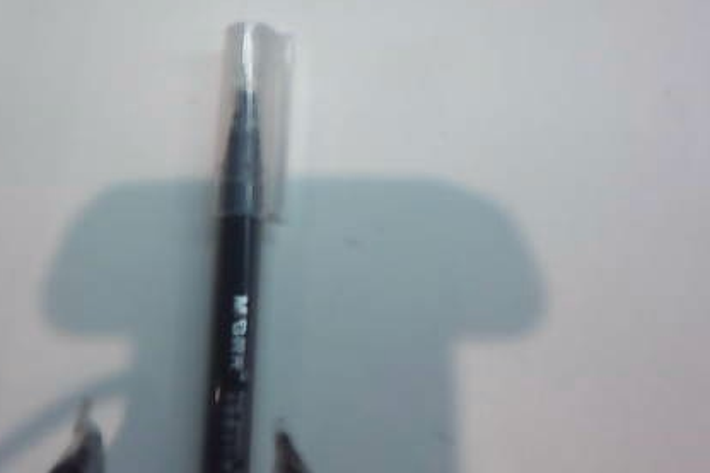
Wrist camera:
1. What is the projected distance from the fingertips to the pen at (256, 52) along the approach direction?
7.2 cm forward.
2. In the tool frame, what's the up/down move from the current aim to the pen at (256, 52)?
Go 1.9 cm up.
3. What lateral offset do the fingertips have to make up to be aligned with the pen at (256, 52)?
0.7 cm to the right or so.
